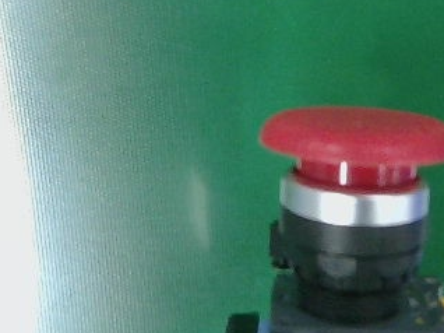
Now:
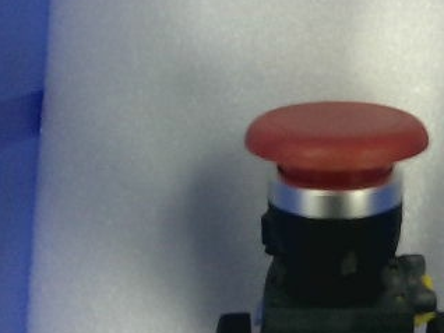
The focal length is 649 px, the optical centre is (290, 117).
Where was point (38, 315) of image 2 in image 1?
out of view
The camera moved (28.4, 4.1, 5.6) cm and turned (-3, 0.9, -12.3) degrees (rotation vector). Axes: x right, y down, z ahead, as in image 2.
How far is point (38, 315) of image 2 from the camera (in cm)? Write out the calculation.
Same point in image 1: out of view, so can't triangulate
Depth by eye ≈ 16.9 cm
